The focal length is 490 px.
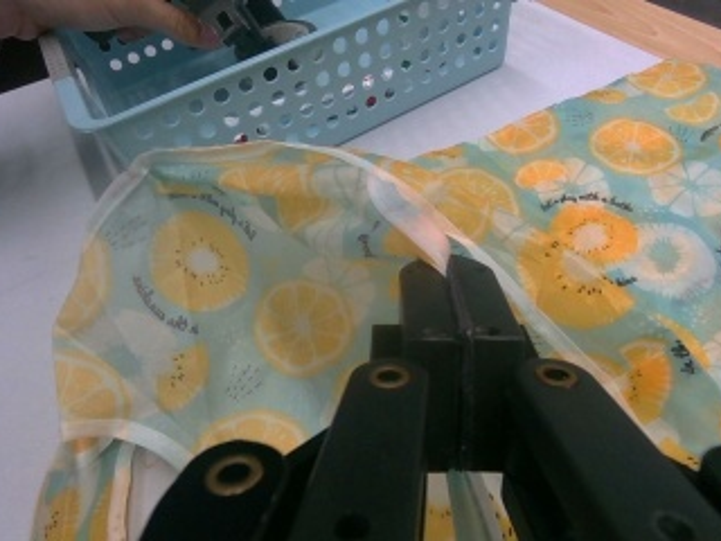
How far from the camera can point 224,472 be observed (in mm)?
64

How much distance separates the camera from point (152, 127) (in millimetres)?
263

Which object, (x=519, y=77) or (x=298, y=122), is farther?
(x=519, y=77)

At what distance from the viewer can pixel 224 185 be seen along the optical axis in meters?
0.187

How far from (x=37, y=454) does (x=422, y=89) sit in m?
0.305

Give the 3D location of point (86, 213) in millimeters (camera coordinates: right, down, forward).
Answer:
(-184, -39, 344)

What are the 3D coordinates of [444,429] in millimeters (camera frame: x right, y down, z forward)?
(15, 27, 83)

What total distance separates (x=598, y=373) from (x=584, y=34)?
0.974 feet

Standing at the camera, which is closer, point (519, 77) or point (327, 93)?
point (327, 93)

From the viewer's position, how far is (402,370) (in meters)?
0.077

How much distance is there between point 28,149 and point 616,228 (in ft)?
1.409

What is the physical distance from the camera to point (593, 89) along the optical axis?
1.089ft

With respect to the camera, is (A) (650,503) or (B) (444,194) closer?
(A) (650,503)

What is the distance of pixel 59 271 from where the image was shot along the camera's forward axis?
0.312 m

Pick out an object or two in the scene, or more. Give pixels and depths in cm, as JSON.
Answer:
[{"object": "basket", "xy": [372, 77], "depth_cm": 31.2}]

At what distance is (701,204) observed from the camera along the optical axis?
9.76 inches

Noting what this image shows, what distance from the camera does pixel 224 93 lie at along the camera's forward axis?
0.273m

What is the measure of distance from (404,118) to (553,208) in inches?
5.21
